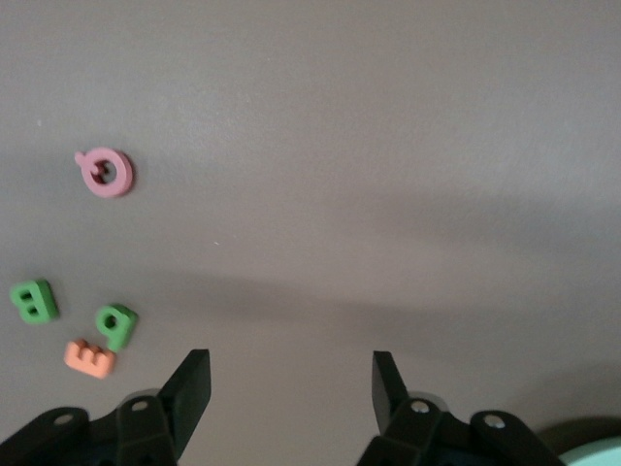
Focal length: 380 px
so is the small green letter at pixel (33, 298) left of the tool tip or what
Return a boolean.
True
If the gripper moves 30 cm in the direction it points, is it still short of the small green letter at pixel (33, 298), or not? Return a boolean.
False
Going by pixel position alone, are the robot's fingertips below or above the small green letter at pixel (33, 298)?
Below
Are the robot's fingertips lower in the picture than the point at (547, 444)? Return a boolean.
False
